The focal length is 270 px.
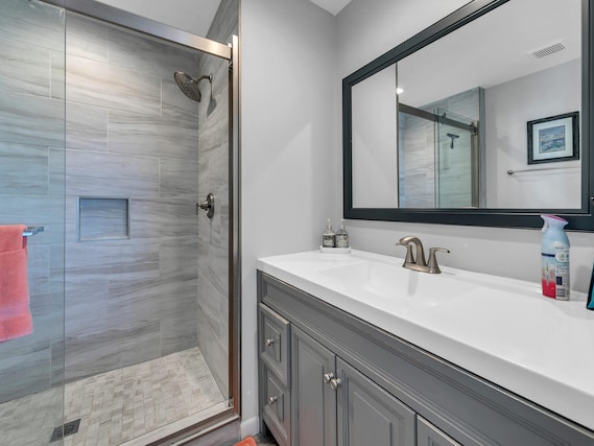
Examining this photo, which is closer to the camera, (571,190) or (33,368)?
(571,190)

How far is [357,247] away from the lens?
5.14 ft

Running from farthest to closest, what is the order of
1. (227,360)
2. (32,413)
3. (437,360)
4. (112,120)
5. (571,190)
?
(112,120) > (227,360) > (32,413) > (571,190) > (437,360)

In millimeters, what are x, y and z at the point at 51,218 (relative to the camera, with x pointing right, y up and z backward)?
(-1008, 17, -1087)

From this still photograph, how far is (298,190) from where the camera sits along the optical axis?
4.95ft

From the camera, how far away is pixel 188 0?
1610mm

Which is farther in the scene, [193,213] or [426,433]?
[193,213]

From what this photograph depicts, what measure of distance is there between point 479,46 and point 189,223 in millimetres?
1988

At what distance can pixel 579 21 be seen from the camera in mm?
802

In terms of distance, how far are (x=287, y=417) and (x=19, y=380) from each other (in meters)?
1.05

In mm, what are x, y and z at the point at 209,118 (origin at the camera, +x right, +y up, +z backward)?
(-591, 701, -1799)

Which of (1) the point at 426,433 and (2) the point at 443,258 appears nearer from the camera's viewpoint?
(1) the point at 426,433

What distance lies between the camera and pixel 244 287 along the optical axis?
1.34 metres

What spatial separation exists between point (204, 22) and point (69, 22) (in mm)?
820

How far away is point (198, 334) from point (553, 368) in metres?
2.13

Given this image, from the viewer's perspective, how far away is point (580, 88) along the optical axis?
2.64ft

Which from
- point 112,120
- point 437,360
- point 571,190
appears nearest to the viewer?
point 437,360

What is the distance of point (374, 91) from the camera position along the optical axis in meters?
1.46

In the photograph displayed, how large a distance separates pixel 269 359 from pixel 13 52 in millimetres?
1617

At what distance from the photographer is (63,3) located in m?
1.03

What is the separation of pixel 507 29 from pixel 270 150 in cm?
103

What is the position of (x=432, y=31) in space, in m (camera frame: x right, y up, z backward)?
(0.57, 0.81, -1.15)

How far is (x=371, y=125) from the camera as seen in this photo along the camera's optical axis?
1480 millimetres
